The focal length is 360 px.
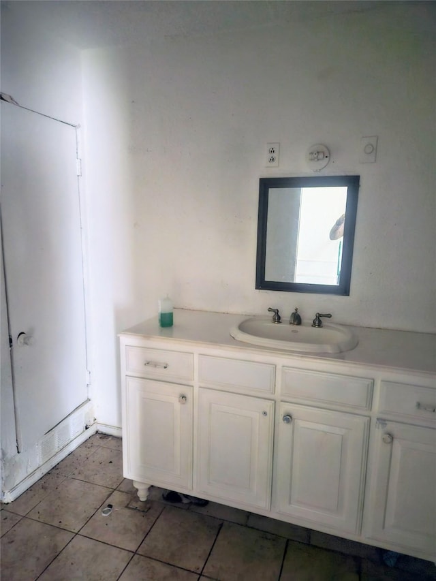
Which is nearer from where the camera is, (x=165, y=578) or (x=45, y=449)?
(x=165, y=578)

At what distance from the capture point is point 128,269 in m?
2.21

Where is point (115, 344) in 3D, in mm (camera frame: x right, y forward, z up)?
(-650, 2309, -341)

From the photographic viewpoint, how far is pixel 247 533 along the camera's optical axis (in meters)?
1.66

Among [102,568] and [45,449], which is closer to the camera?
[102,568]

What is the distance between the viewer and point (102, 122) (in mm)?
2123

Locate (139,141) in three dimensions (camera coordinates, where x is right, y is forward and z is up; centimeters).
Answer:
(-45, 208, 85)

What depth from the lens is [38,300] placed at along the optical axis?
1.92m

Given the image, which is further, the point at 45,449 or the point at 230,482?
the point at 45,449

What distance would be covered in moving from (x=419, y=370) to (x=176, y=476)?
46.9 inches

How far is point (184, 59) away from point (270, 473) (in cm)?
208

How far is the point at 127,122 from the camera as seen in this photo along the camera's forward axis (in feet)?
6.82

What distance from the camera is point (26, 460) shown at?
1.91m

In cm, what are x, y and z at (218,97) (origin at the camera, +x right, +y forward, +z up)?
(0, 190, 101)

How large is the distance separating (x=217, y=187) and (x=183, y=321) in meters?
0.74

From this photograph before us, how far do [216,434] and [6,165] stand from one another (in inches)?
61.5

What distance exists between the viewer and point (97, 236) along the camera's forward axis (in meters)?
2.24

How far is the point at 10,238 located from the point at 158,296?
2.69 feet

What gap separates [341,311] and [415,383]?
577 mm

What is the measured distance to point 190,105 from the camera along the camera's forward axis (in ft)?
6.41

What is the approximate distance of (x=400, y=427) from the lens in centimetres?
137
